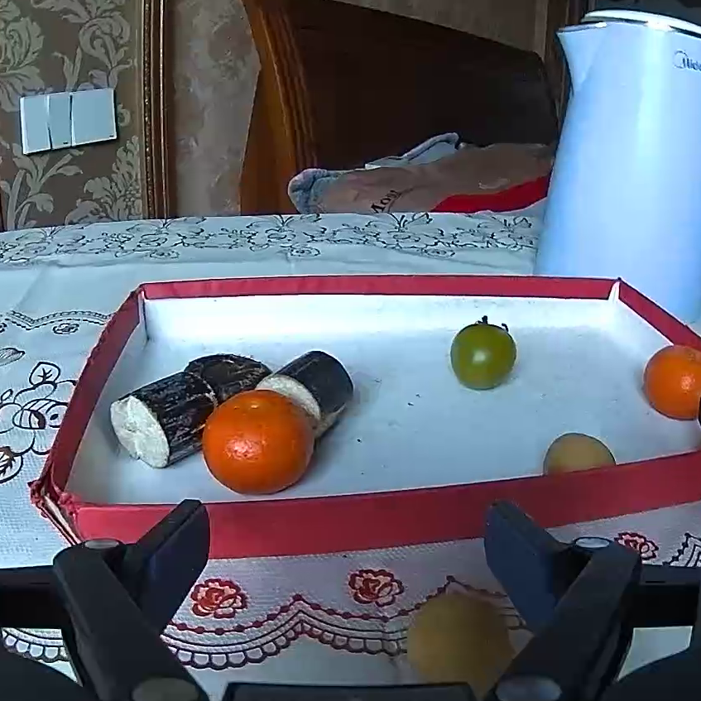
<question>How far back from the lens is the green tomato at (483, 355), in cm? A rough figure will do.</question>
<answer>31 cm.</answer>
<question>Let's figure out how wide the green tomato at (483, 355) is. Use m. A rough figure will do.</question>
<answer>0.04 m.</answer>
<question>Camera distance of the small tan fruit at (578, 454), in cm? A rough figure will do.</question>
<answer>23 cm.</answer>
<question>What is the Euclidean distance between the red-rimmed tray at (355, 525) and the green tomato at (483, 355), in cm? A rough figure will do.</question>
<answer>14 cm.</answer>
